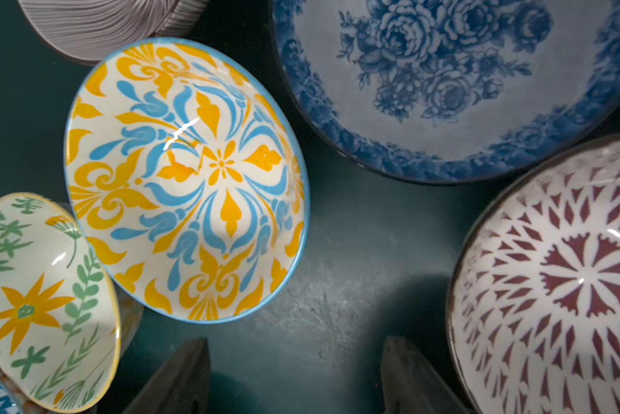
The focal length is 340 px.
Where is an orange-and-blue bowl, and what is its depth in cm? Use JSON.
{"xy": [186, 181], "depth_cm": 20.1}
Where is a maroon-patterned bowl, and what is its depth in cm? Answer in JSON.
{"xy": [608, 290], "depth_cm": 13.9}
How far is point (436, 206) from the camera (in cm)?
17.0
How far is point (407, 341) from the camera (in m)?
0.090
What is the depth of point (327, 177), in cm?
18.8
